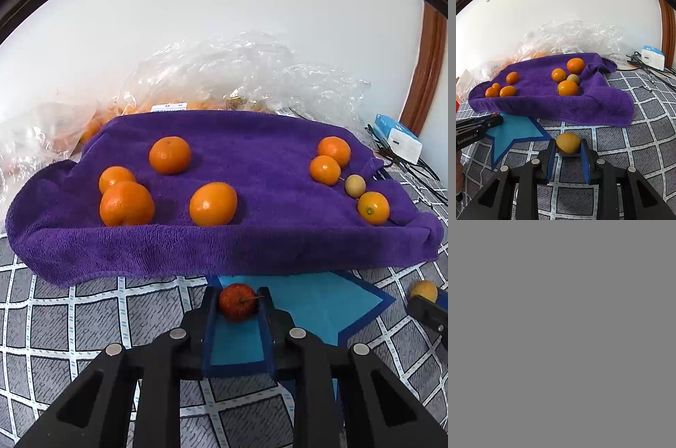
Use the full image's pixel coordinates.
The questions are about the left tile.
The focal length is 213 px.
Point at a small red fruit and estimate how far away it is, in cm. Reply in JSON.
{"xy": [237, 301], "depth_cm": 10.7}
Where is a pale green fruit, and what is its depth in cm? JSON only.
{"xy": [354, 185], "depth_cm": 18.6}
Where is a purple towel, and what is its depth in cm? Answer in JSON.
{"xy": [226, 248], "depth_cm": 11.6}
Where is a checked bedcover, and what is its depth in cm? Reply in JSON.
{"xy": [67, 331], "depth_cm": 9.5}
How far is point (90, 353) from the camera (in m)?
0.091
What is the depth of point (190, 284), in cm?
12.8
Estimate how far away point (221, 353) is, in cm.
10.5
